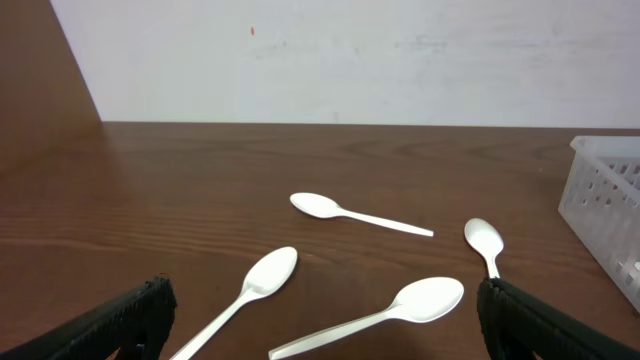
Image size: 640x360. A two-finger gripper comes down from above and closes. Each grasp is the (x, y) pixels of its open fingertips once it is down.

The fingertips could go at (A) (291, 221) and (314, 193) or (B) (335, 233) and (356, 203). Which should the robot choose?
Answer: A

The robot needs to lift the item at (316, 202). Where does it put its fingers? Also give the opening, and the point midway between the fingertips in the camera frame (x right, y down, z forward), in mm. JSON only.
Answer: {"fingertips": [[305, 227], [319, 192]], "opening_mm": 69, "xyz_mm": [-11, 34, 393]}

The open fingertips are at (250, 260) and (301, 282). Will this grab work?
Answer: Yes

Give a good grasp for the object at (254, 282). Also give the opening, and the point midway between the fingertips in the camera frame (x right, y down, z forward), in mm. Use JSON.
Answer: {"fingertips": [[241, 259], [305, 293]], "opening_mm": 79, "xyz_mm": [-49, 90, 309]}

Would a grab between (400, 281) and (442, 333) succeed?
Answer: Yes

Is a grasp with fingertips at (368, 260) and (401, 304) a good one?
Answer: No

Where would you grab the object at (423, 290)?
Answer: [[397, 282], [438, 335]]

